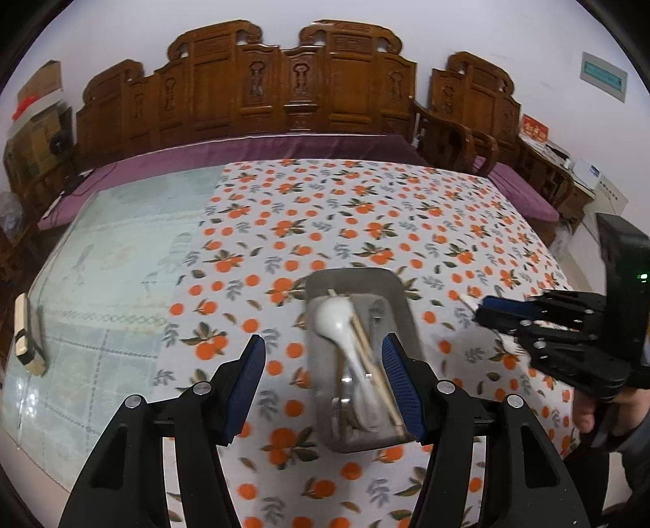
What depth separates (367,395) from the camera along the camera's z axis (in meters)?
0.248

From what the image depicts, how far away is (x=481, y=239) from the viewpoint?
0.459 meters

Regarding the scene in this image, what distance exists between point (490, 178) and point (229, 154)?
1.155m

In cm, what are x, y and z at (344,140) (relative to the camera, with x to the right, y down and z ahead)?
(9.1, -62.4, 102.8)

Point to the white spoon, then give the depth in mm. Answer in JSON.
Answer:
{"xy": [339, 325], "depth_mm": 282}

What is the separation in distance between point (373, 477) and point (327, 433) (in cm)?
7.3

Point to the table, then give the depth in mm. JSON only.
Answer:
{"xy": [121, 252], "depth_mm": 382}

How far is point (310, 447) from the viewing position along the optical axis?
0.216 m

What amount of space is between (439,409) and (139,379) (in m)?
0.344

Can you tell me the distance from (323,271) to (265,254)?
129 mm

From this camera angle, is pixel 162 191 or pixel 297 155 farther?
pixel 297 155

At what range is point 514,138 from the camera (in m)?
1.092

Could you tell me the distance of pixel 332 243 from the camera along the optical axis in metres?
0.413

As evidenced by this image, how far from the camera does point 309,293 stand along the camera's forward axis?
0.315 meters

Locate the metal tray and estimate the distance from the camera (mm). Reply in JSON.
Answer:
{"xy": [400, 292], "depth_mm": 304}

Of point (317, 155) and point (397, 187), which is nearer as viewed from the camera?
point (397, 187)

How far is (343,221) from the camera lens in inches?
17.83

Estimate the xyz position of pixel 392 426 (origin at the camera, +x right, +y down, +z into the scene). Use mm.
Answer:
(75, 165, 233)

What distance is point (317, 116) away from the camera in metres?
1.059
